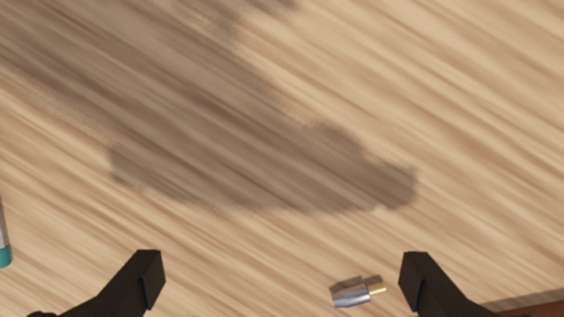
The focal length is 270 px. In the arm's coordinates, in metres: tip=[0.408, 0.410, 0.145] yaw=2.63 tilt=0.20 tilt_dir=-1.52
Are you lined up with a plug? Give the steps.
Plug: at (357, 294)
Going straight down, the gripper lands at: (291, 217)
Offset right in the image ≈ 0.040 m
Offset up in the image ≈ -0.041 m
Image right, in the arm's axes = (cos(yaw), sin(yaw)) = (cos(2.63), sin(2.63)) = (-0.872, 0.490)
Image up, in the arm's axes = (-sin(yaw), cos(yaw)) = (-0.490, -0.872)
Move = offset right · image right + offset up · image up = 0.040 · (-0.872, 0.490) + (-0.041) · (-0.490, -0.872) = (-0.015, 0.055) m
Goal = tip + move = (0.408, 0.410) + (-0.015, 0.055) = (0.393, 0.465) m
Distance to move = √((-0.015)² + 0.055²) = 0.057 m
Lined up (within 0.02 m)? 0.057 ≥ 0.02, so no
